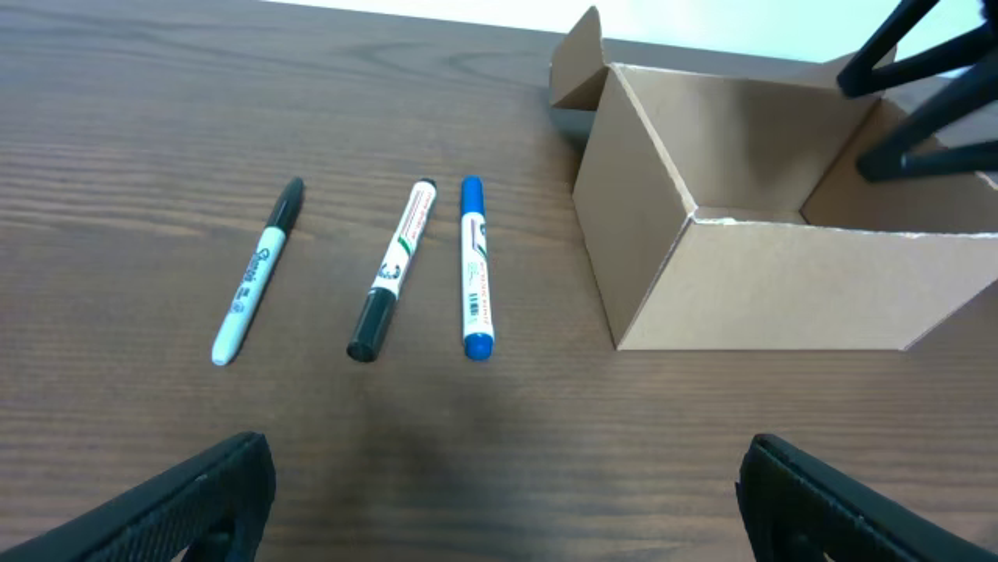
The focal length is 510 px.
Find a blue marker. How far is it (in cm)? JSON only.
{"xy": [479, 334], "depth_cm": 25.6}
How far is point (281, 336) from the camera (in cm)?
25.7
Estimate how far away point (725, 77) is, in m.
0.31
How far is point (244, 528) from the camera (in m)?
0.09
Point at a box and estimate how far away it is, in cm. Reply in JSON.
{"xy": [760, 252], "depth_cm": 22.1}
